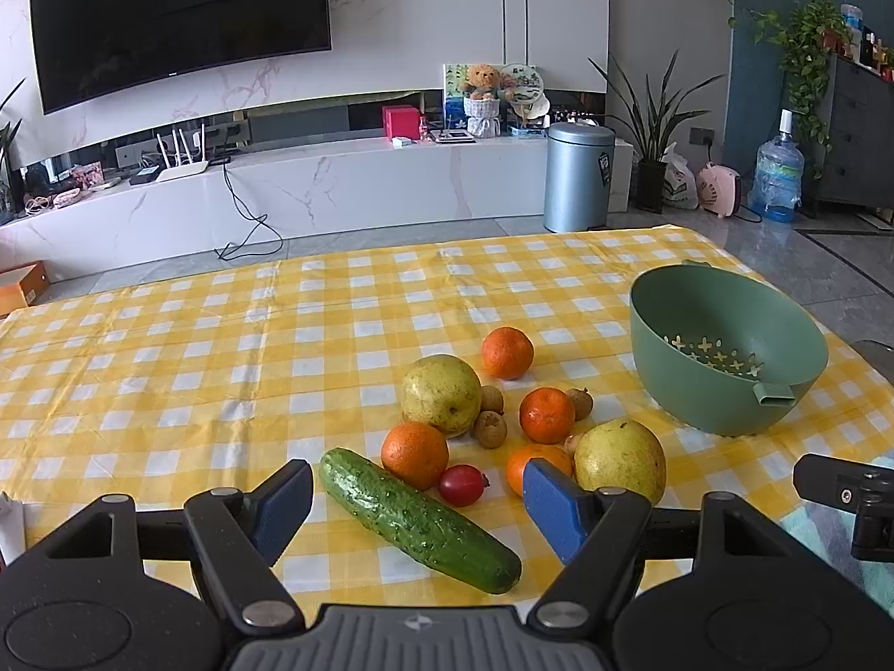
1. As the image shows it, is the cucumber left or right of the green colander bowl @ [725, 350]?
left
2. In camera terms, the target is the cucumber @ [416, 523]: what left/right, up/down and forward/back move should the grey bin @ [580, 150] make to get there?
57.6 centimetres to the left; 80.0 centimetres down; 130.7 centimetres back
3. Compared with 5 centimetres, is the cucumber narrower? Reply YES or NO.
YES
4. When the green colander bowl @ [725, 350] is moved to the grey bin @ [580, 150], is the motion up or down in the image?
up
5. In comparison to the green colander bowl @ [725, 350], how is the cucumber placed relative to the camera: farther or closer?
closer
